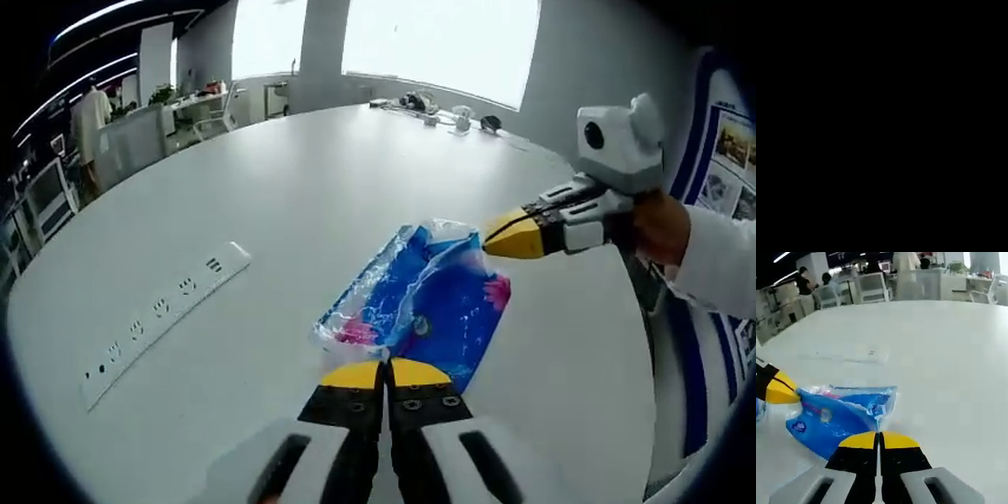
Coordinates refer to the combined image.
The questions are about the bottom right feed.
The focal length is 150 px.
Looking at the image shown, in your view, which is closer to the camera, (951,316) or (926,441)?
(926,441)

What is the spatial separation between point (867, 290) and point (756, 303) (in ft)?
13.40

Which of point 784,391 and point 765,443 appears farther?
point 765,443

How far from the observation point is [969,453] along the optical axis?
15.8 centimetres

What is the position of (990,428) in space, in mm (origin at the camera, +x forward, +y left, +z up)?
(175, -160, -79)

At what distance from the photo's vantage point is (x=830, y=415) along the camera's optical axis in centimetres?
17.0

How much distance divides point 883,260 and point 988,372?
329.6cm

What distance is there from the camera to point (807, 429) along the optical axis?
164mm

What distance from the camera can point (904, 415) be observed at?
0.23 meters

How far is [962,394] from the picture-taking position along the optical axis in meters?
0.24

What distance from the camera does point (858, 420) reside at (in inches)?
6.30

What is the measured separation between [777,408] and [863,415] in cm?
23.3

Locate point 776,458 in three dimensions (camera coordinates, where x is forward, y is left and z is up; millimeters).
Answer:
(181, 168, -137)

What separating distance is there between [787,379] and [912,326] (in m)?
0.42

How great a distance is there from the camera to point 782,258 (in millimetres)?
3226

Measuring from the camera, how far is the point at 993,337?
0.35m

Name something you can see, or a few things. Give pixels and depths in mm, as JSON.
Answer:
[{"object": "packet", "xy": [838, 418], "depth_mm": 167}]

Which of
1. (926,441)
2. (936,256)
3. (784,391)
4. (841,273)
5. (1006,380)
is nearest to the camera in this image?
(784,391)
